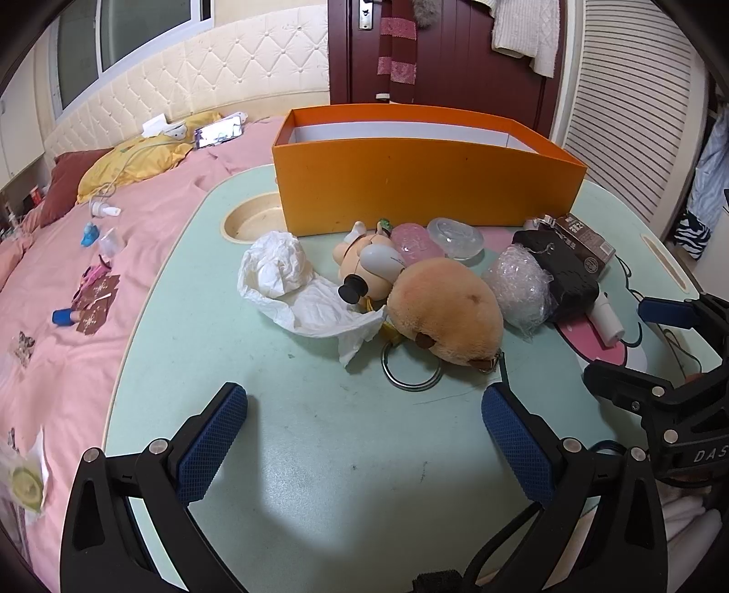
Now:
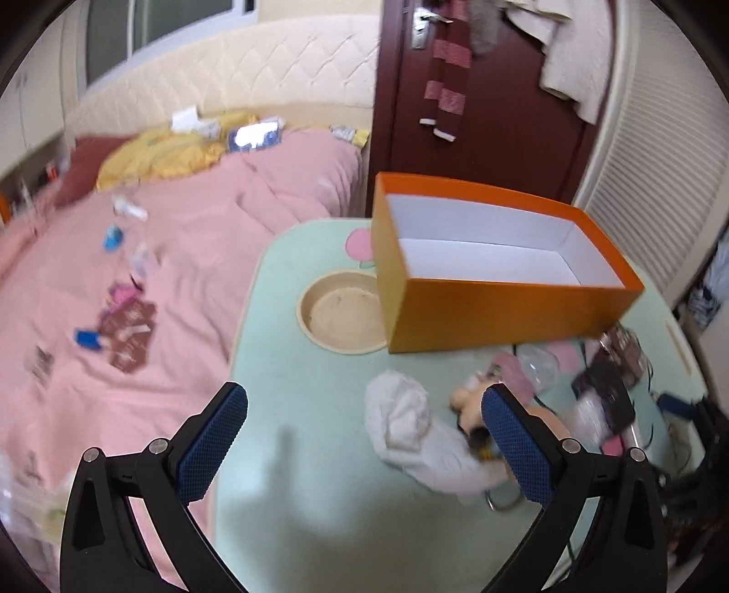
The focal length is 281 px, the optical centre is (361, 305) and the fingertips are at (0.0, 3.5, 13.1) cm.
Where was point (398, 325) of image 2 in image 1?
[285, 202]
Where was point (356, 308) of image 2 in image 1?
[278, 219]
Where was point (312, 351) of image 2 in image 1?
[230, 248]
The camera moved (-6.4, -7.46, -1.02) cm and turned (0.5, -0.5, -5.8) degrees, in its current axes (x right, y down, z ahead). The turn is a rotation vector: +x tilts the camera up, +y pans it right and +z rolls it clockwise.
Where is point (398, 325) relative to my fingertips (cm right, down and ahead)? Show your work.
Same point in image 1: (285, 202)
Lens distortion: too large to triangulate
Depth ~ 15.6 cm
Right of the camera = (x - centre x) * depth / focal length = (398 - 361) * 15.6 / 281 = 2.1 cm
Down from the camera = (y - centre y) * depth / focal length = (325 - 305) * 15.6 / 281 = 1.1 cm
From the fingertips = (right, down, depth) - fingertips = (2.1, 1.1, 15.6) - (0.0, 3.5, 13.1) = (2.1, -2.4, 2.5) cm
Between the fingers? no
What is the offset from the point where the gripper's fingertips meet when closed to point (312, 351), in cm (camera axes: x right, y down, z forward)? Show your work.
Same point in image 1: (230, 248)
Lens distortion: too large to triangulate
Depth ~ 17.4 cm
Right of the camera = (x - centre x) * depth / focal length = (312 - 361) * 17.4 / 281 = -3.0 cm
Down from the camera = (y - centre y) * depth / focal length = (351 - 305) * 17.4 / 281 = 2.8 cm
From the fingertips = (right, down, depth) - fingertips = (-3.0, 2.8, 17.4) - (0.0, 3.5, 13.1) = (-3.0, -0.7, 4.3) cm
Between the fingers? no
